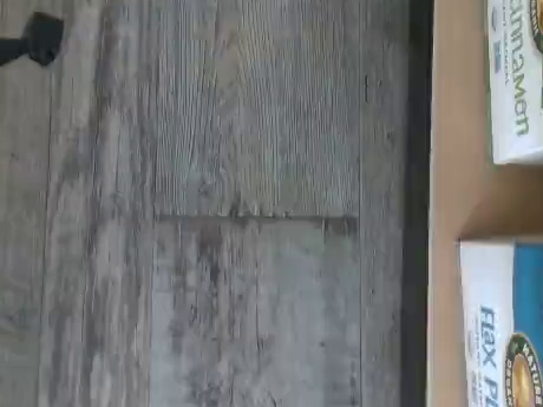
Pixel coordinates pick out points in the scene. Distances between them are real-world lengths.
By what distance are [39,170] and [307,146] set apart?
178 millimetres

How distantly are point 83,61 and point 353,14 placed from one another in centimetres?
18.3

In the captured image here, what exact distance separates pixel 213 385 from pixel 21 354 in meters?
0.12

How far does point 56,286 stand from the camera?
46.2 cm

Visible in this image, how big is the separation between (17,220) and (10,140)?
0.173 feet

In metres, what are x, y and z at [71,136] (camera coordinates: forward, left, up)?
(0.469, 0.133, 0.045)

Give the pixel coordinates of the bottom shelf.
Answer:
[452,196]

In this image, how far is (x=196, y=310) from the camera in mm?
461

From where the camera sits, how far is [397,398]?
1.505 feet

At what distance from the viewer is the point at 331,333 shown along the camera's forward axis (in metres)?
0.46

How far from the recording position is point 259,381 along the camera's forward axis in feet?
1.50

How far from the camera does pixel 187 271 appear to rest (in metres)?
0.46

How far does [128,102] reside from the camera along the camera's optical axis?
47.0 cm

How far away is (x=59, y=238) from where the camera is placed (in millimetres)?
464

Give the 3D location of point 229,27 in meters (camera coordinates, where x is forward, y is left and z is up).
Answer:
(0.473, 0.028, 0.118)
